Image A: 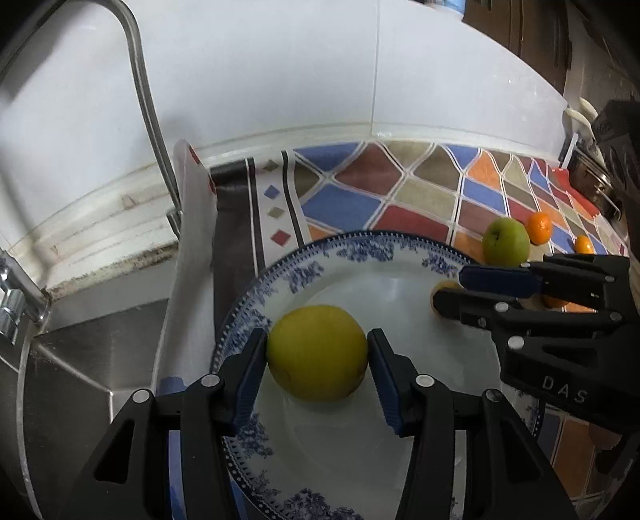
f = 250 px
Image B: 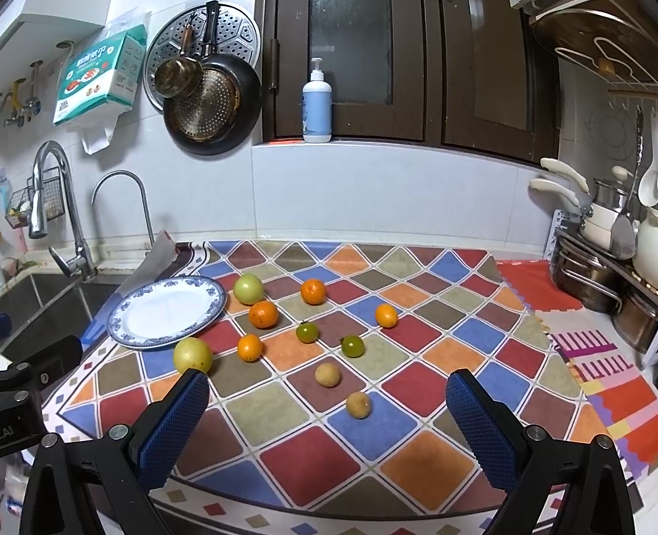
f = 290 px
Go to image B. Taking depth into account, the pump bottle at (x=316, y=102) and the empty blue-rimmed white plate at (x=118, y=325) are 54.3 cm apart.
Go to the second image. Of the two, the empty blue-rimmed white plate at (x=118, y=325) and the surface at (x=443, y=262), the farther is the surface at (x=443, y=262).
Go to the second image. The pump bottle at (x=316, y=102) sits 51.2 cm from the camera.
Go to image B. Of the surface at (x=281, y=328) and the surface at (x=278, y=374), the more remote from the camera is the surface at (x=281, y=328).
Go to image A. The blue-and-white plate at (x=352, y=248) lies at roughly 18.4 cm from the camera.
